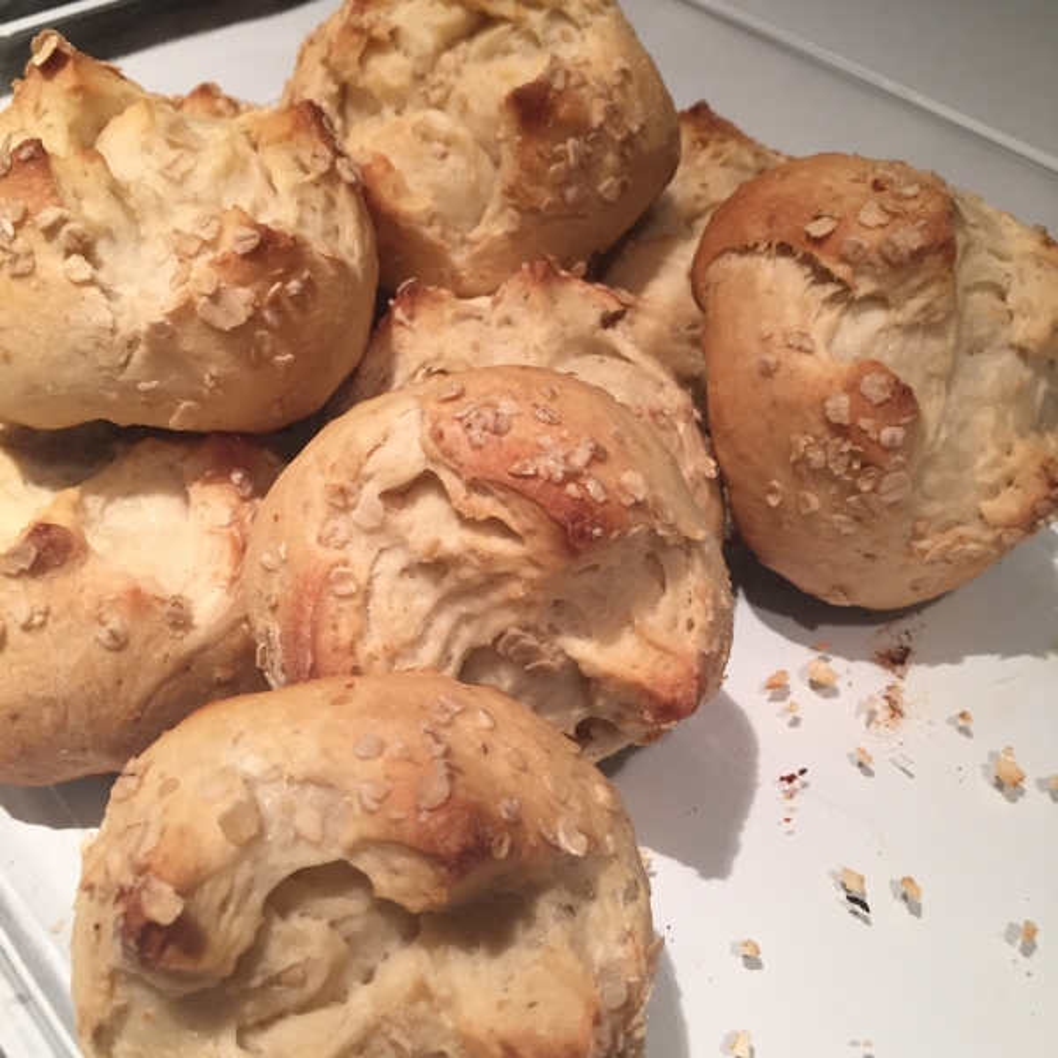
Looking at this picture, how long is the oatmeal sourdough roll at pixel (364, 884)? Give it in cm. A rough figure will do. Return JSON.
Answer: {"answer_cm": 9}
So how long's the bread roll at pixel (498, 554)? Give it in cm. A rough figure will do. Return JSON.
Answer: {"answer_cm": 9}
